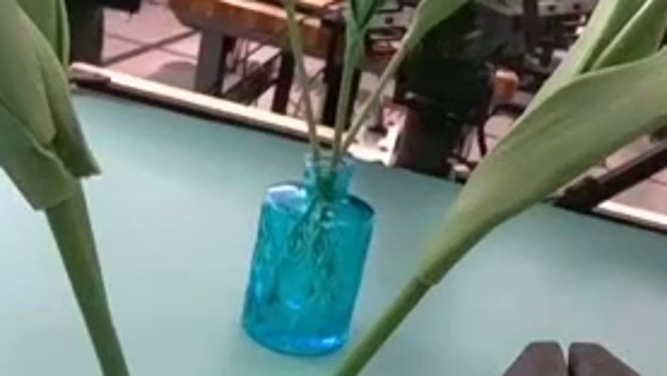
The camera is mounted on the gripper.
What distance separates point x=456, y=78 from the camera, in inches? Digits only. 28.0
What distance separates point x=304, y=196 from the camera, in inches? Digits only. 17.9
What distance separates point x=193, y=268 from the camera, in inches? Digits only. 21.0
